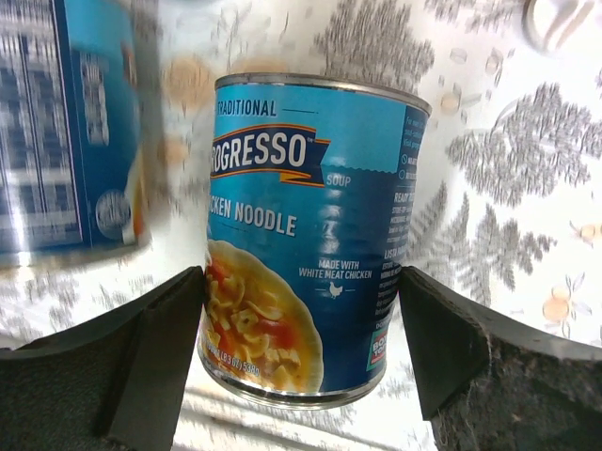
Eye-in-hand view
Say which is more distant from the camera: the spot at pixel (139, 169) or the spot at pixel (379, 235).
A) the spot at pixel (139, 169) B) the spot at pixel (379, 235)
A)
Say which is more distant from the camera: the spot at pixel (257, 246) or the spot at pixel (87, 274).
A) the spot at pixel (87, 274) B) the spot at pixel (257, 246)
A)
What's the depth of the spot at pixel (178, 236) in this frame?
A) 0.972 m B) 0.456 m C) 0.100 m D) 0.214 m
D)
